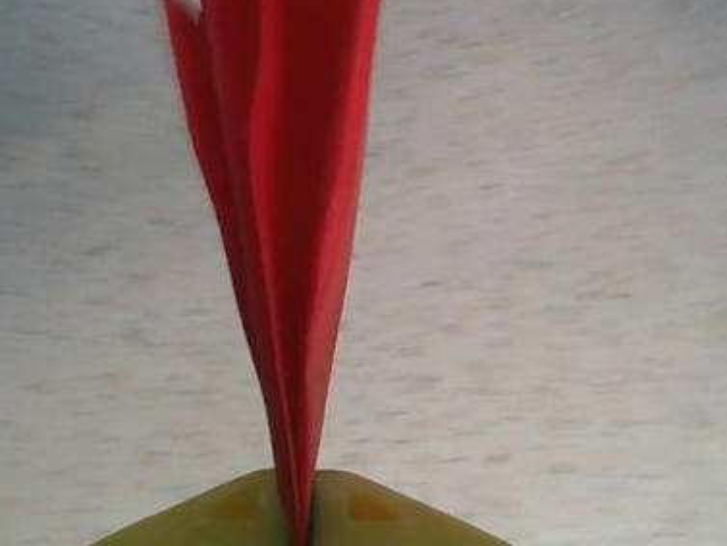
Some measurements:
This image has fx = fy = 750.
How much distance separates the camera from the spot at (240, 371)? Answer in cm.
about 26.9 centimetres
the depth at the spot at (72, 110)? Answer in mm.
about 274 millimetres
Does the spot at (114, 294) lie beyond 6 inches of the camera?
yes
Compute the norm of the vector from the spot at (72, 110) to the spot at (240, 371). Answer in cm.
about 11.7 centimetres
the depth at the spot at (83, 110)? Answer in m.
about 0.274 metres
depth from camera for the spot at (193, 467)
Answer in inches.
about 10.3 inches
